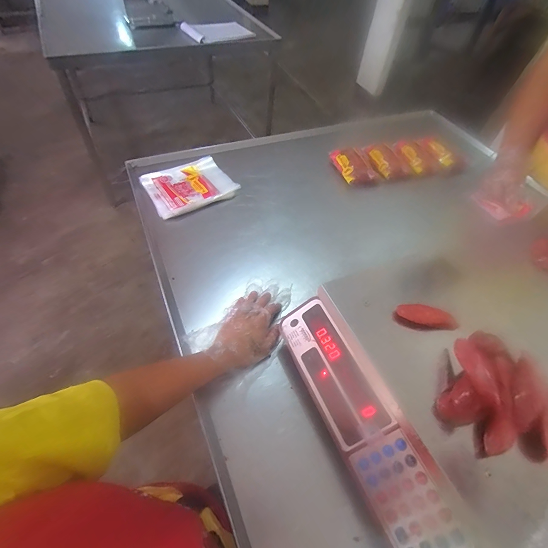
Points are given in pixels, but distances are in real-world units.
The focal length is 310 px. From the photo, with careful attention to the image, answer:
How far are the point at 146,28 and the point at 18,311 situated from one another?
1674mm

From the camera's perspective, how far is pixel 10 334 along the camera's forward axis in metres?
1.421

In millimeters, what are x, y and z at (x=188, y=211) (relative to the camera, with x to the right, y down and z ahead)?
(-206, -152, 742)

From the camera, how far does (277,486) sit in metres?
0.428

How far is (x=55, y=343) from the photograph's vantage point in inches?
56.03

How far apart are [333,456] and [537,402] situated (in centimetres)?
26.7

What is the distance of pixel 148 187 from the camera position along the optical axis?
76.5 cm

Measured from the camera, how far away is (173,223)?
0.718 metres

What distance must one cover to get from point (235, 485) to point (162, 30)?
220.0 centimetres

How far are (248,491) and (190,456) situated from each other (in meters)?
0.863

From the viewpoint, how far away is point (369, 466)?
391 mm

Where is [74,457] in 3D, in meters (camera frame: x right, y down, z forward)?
(-0.174, 0.160, 0.267)

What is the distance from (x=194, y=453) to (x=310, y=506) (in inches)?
35.05

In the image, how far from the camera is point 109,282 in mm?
1618

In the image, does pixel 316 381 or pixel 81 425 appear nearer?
pixel 81 425

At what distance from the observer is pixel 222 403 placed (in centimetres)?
48.2

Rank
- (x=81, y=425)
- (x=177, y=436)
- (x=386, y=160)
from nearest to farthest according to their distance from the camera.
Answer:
(x=81, y=425) → (x=386, y=160) → (x=177, y=436)

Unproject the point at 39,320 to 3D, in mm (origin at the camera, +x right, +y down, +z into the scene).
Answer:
(-1122, 221, 1468)

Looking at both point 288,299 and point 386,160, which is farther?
point 386,160

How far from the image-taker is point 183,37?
174.2 centimetres

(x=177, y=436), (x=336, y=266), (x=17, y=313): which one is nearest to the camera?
(x=336, y=266)

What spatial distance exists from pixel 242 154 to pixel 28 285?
1.386m
